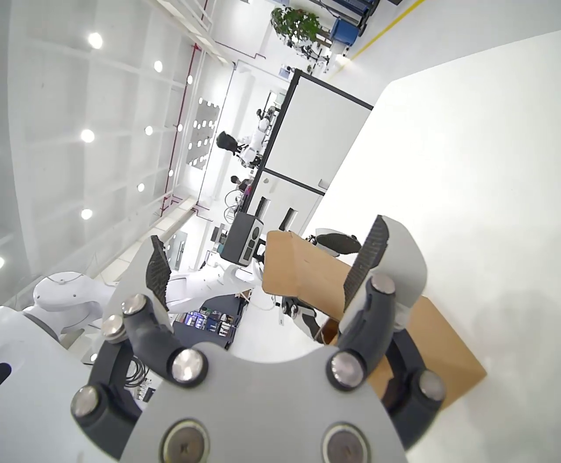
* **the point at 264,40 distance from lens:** 5812 mm.
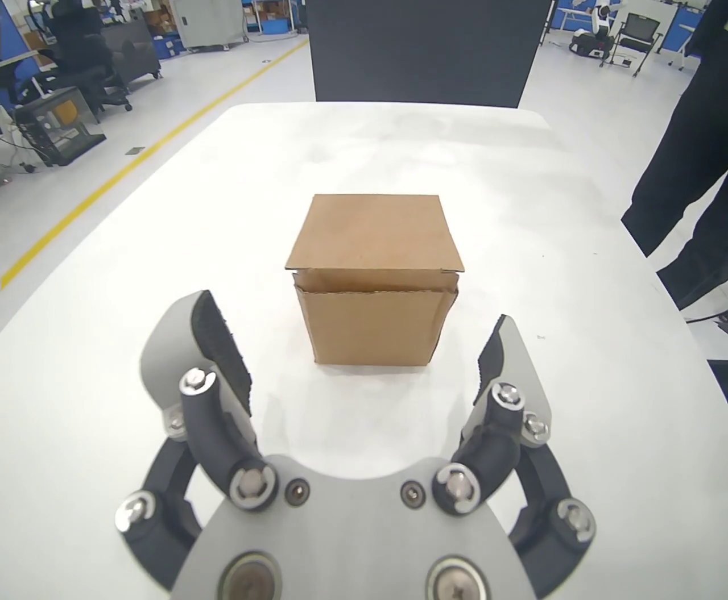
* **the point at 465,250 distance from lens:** 260 mm.
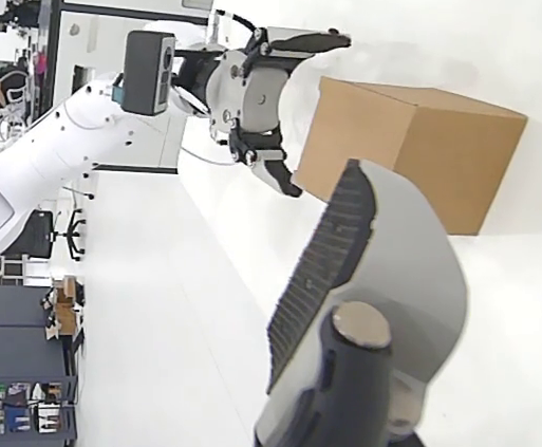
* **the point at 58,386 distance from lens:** 4364 mm.
